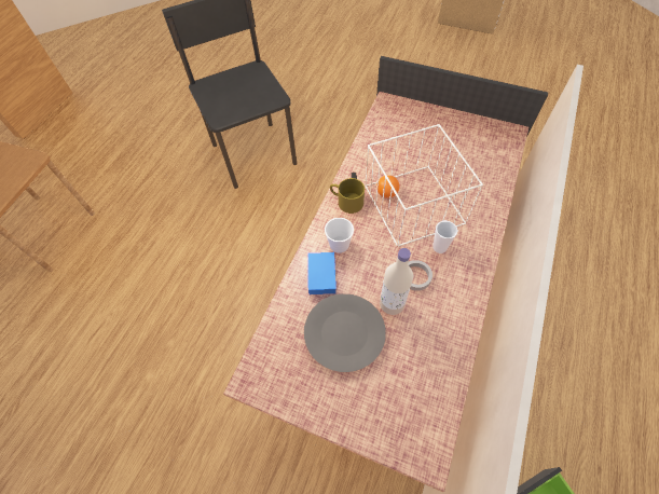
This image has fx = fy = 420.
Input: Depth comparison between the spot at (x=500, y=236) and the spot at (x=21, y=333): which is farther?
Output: The spot at (x=21, y=333)
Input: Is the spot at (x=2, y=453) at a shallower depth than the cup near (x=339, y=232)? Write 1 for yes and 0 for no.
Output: 0
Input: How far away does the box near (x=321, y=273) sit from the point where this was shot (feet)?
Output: Approximately 4.3 ft
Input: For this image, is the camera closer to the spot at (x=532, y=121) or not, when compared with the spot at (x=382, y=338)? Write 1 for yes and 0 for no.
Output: 0
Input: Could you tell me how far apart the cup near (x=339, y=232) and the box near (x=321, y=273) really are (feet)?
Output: Approximately 0.6 ft
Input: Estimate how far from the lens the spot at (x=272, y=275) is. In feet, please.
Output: Approximately 7.1 ft
